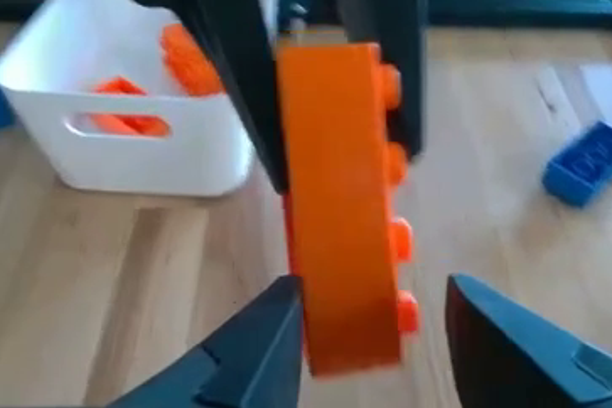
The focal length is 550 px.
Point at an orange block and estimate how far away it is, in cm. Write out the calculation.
Position in the image: (348, 241)
Endpoints: (334, 45), (359, 370)
Size in the image = √((359 - 334)² + (370 - 45)²) = 326 px
Actual size ≈ 6.7 cm
Distance = focal length × actual size / size in the image = 550 × 6.7 / 326 = 11.3 cm
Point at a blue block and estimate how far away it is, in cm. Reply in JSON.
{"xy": [592, 159], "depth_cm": 36.2}
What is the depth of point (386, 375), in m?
0.27
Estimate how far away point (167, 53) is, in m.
0.41
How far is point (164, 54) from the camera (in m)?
0.42
